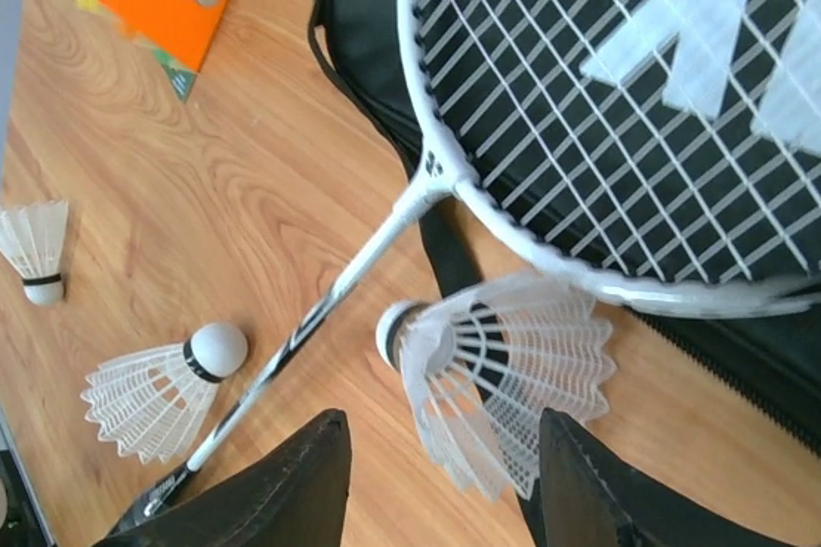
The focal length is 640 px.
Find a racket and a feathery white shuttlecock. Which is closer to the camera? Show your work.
Racket: pixel (731, 158), depth ≈ 15.2 cm
Feathery white shuttlecock: pixel (148, 395), depth ≈ 30.7 cm
Comparison: 15.2 < 30.7
Closer to the camera: racket
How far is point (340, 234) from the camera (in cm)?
26.7
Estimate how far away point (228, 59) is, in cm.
32.6
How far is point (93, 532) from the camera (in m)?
0.472
